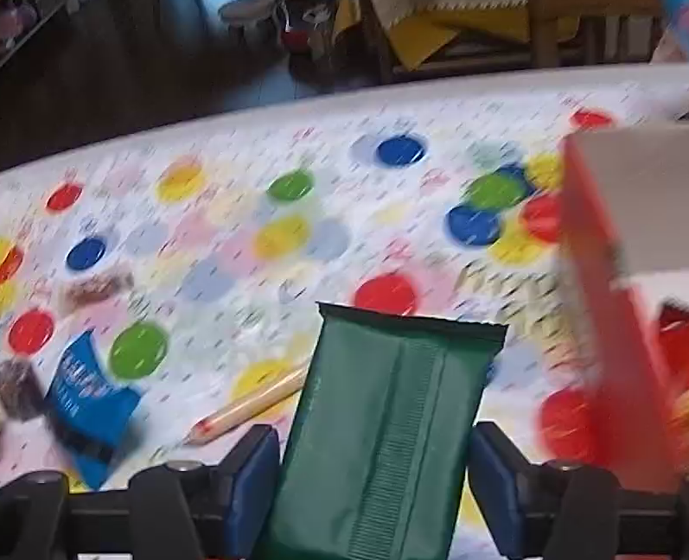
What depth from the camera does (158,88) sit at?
257.4cm

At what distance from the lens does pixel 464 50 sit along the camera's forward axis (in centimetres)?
202.7

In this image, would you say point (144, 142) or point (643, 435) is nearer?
point (643, 435)

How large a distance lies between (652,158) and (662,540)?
300mm

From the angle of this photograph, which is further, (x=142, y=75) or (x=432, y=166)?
(x=142, y=75)

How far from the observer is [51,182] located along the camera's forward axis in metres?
0.60

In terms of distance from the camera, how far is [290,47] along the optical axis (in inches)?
101.67

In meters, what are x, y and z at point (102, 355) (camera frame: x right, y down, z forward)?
(-0.163, 0.050, 0.411)

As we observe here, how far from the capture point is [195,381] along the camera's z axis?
0.38 metres

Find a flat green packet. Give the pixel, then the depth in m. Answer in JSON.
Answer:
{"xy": [381, 460], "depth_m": 0.135}

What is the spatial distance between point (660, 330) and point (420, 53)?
6.085 ft

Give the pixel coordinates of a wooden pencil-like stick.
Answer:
[247, 406]

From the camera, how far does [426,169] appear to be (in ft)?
1.67

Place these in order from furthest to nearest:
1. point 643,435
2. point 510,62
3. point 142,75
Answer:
1. point 142,75
2. point 510,62
3. point 643,435

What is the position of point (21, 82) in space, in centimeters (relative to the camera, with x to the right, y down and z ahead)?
(-174.5, -105.7, 304.3)

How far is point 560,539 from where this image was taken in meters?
0.07

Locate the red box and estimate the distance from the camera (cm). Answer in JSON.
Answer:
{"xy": [615, 321], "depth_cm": 25.9}

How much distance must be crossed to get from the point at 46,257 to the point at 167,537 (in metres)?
0.49

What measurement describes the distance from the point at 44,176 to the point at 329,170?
1.036 ft

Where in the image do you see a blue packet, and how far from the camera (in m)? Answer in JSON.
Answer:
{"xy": [87, 399], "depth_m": 0.330}

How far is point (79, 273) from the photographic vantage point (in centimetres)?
48.3
